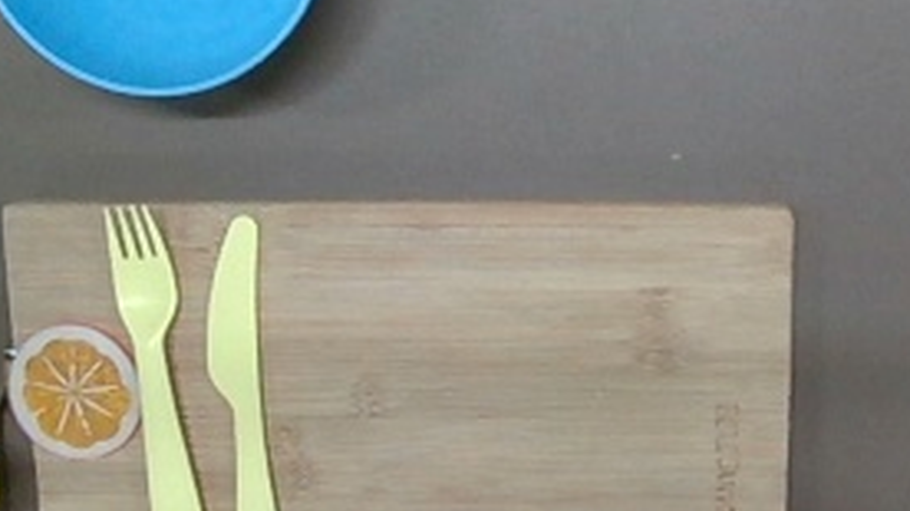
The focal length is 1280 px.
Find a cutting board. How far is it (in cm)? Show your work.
Position in the image: (476, 476)
Opposite edges: (34, 468), (786, 468)
Size in pixels = 786 - 34 = 752 px
Physical size ~ 32.4 cm
Distance = focal length * physical size / size in pixels = 1280 * 32.4 / 752 = 55.1 cm
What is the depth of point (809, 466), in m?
0.56
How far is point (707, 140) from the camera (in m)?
0.54
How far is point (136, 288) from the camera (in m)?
0.53
